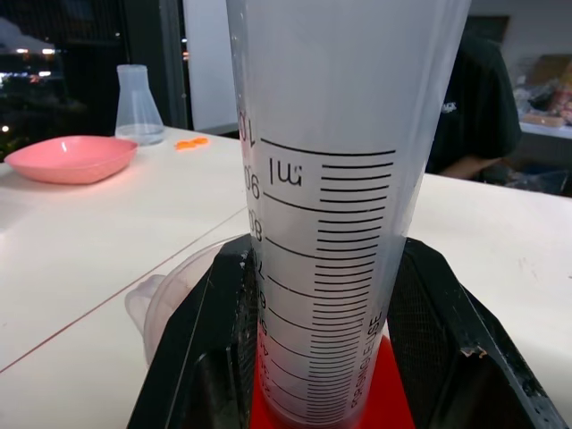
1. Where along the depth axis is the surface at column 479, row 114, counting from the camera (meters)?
About 0.883 metres from the camera.
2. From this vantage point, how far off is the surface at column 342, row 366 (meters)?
About 0.084 metres from the camera.
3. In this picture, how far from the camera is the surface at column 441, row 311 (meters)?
Its depth is about 0.063 metres.
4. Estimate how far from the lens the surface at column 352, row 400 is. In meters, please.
Estimated at 0.093 metres.
